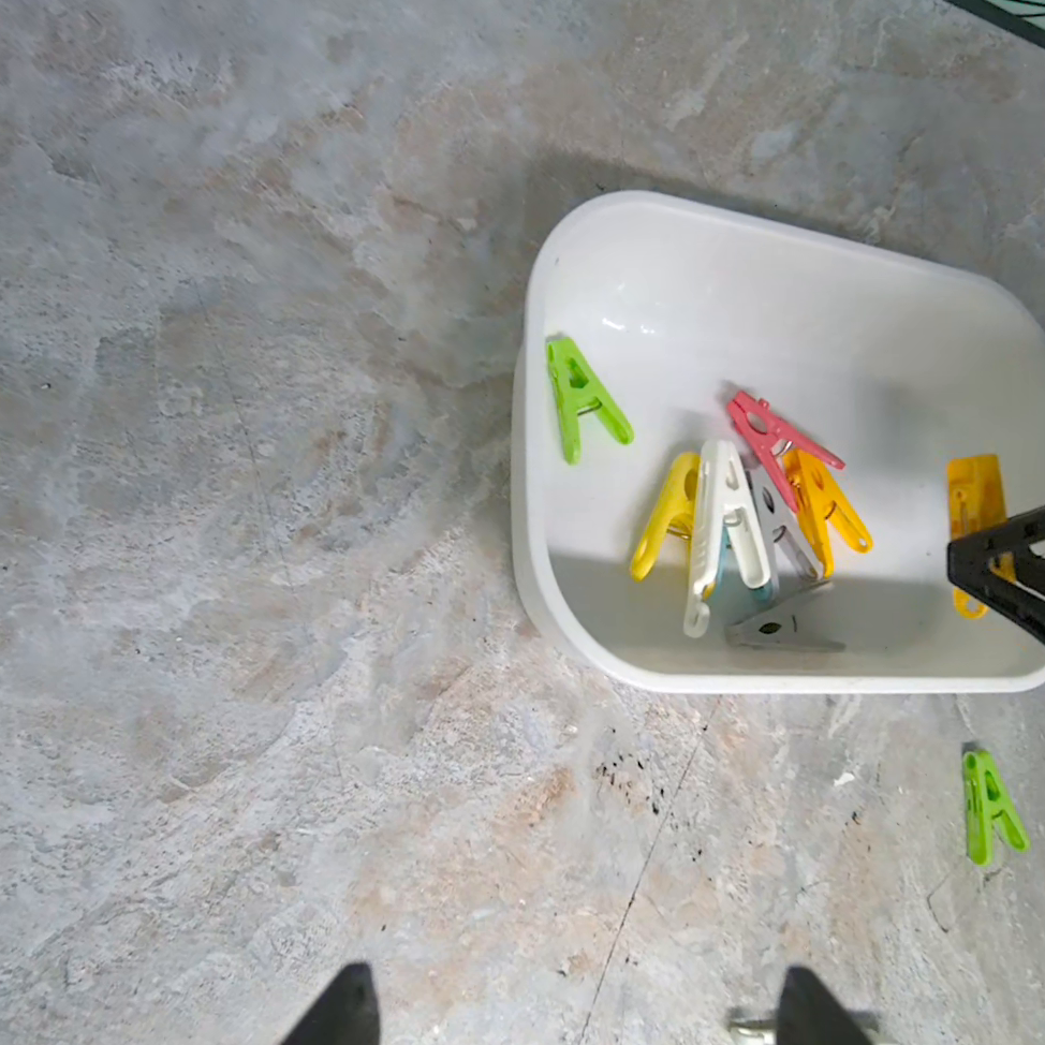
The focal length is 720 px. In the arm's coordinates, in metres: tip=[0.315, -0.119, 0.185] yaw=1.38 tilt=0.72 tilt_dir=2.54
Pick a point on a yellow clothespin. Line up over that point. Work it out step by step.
Yellow clothespin: at (680, 485)
Where the gripper would land: (414, 823)
Offset right in the picture: about 0.104 m
Offset up in the picture: about 0.126 m
Picture right, in the arm's axes = (cos(yaw), sin(yaw)) = (cos(1.38), sin(1.38)) = (0.190, 0.982)
Picture up, in the arm's axes = (-sin(yaw), cos(yaw)) = (-0.982, 0.190)
Move = offset right * picture right + offset up * picture up = 0.104 * (0.190, 0.982) + 0.126 * (-0.982, 0.190) = (-0.104, 0.126) m
Target = tip + move = (0.315, -0.119) + (-0.104, 0.126) = (0.211, 0.007) m
Distance to move = sqrt((-0.104)^2 + 0.126^2) = 0.163 m
Lined up before moving (within 0.02 m)? 0.163 >= 0.02, so no
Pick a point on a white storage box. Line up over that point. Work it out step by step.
White storage box: at (702, 303)
Where the gripper would land: (414, 823)
Offset right in the picture: about 0.115 m
Offset up in the picture: about 0.202 m
Picture right, in the arm's axes = (cos(yaw), sin(yaw)) = (cos(1.38), sin(1.38)) = (0.190, 0.982)
Picture up, in the arm's axes = (-sin(yaw), cos(yaw)) = (-0.982, 0.190)
Move = offset right * picture right + offset up * picture up = 0.115 * (0.190, 0.982) + 0.202 * (-0.982, 0.190) = (-0.177, 0.151) m
Target = tip + move = (0.315, -0.119) + (-0.177, 0.151) = (0.138, 0.032) m
Distance to move = sqrt((-0.177)^2 + 0.151^2) = 0.233 m
Lined up before moving (within 0.02 m)? 0.233 >= 0.02, so no
